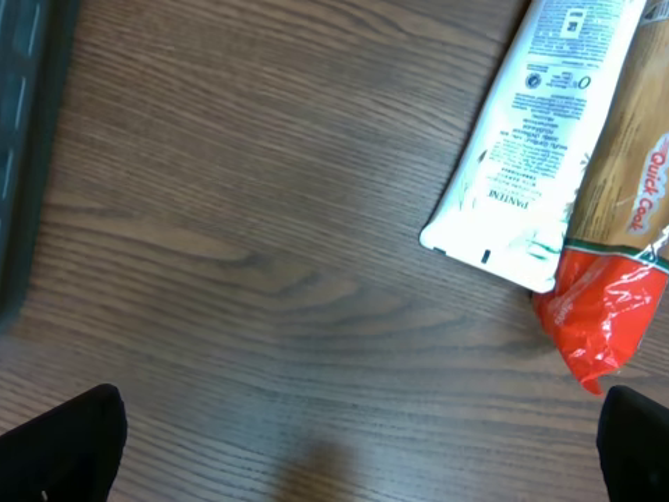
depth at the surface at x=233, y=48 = 11 inches
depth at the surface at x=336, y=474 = 11 inches
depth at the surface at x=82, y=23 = 11 inches
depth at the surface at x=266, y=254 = 11 inches
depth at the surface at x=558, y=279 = 9 inches
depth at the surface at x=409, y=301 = 11 inches
